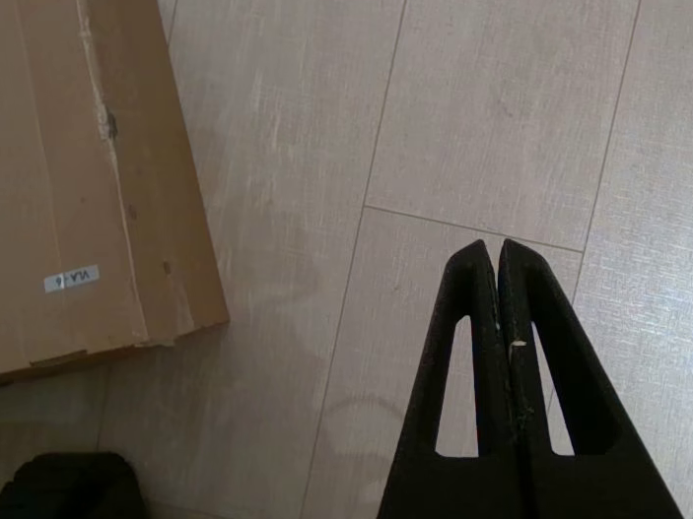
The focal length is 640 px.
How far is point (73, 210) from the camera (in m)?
0.473
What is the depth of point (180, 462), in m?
0.615
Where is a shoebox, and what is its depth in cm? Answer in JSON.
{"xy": [12, 262], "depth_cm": 47.5}
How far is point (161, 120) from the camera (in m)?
0.558
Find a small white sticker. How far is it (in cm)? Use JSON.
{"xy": [78, 277], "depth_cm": 47.2}
